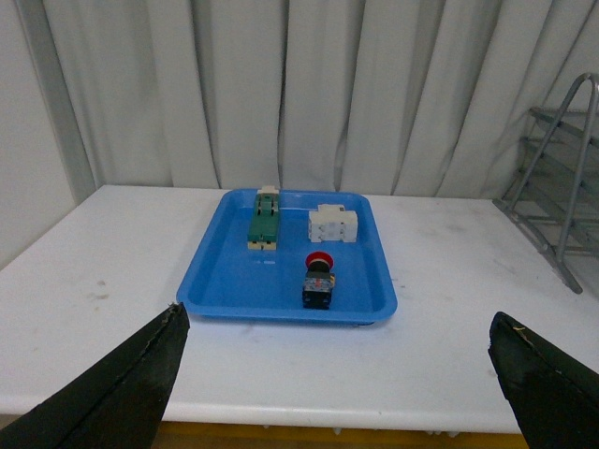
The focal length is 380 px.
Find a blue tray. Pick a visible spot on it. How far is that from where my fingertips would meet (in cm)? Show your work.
Where the fingertips would meet: pixel (331, 308), depth ≈ 10.2 cm
Blue tray: pixel (234, 281), depth ≈ 51.6 cm
Ahead = object depth − fingertip depth = 51.6 − 10.2 = 41.4 cm
Right of the fingertips ≈ -9.8 cm
Down from the fingertips ≈ 4.9 cm
Distance = √(ahead² + right² + down²) = √(41.4² + (-9.8)² + 4.9²) = 42.8 cm
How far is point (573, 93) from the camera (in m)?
0.51
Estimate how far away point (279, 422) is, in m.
0.36
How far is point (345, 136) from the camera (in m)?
0.68
